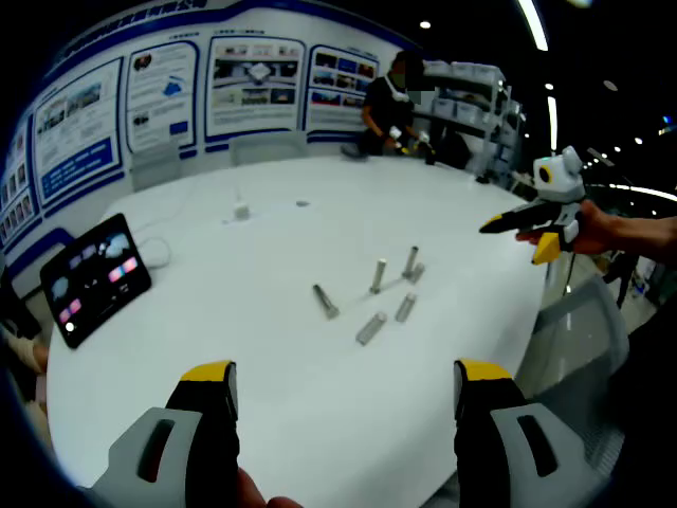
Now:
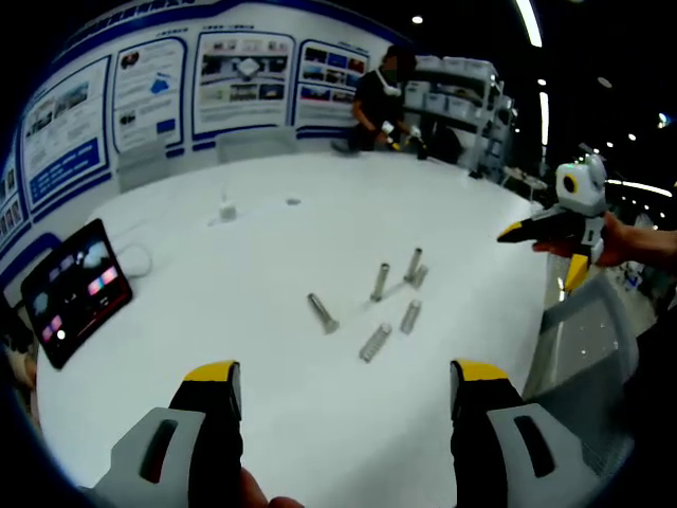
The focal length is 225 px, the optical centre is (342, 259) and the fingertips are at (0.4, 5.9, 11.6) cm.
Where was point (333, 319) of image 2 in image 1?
[335, 306]
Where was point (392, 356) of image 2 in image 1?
[389, 342]
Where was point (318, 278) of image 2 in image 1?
[322, 272]
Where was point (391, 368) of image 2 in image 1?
[386, 352]
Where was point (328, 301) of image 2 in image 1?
[330, 291]
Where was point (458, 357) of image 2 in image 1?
[461, 356]
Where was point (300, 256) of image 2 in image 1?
[307, 252]
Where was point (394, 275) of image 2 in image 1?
[391, 271]
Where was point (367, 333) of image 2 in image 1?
[364, 320]
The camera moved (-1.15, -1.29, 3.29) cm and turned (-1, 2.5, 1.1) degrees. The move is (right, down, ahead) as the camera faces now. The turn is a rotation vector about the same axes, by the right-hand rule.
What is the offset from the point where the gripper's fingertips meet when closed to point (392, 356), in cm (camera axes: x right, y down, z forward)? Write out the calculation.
In image 1: (389, 342)
Lens distortion: too large to triangulate
Depth ≈ 23.6 cm
Right of the camera ≈ 5.8 cm
Down from the camera ≈ 11.0 cm
Offset = (right, down, depth) - fingertips = (5.8, 11.0, 23.6) - (0.4, 5.9, 11.6) = (5.4, 5.1, 12.0) cm
If I closed now, would that point be between the fingertips? no
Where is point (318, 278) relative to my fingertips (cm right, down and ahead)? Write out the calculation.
In image 1: (322, 272)
Lens distortion: small
With the camera's turn undone = (322, 272) rotated by (1, -2.5, -1.1) degrees = (312, 269)
Shift in y = 269 - 278 = -9 px, too small to triangulate
Depth ≈ 32.8 cm
Right of the camera = (x - centre x) × depth / focal length = (318 - 342) × 32.8 / 225 = -3.5 cm
Down from the camera = (y - centre y) × depth / focal length = (278 - 259) × 32.8 / 225 = 2.8 cm
Offset = (right, down, depth) - fingertips = (-3.5, 2.8, 32.8) - (0.4, 5.9, 11.6) = (-3.9, -3.1, 21.2) cm
If I closed now, would that point be between the fingertips? no
